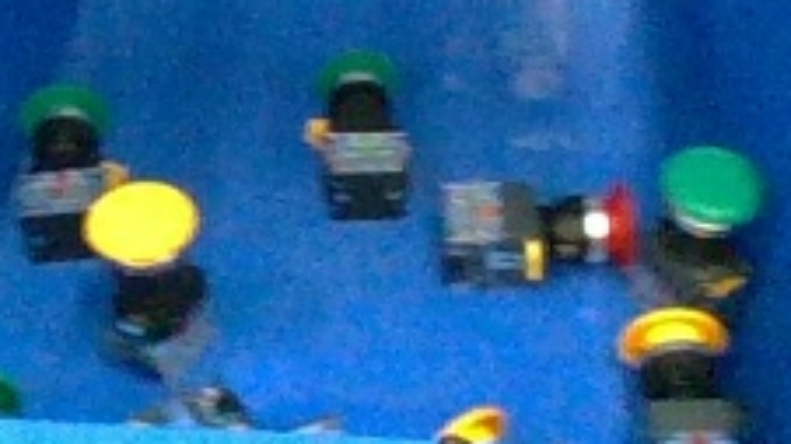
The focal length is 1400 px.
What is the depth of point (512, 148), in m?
0.65
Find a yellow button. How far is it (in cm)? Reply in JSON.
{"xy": [141, 228], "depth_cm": 53.2}
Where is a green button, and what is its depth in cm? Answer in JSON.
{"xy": [715, 194], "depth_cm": 54.0}
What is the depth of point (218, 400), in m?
0.51
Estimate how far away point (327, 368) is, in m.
0.54
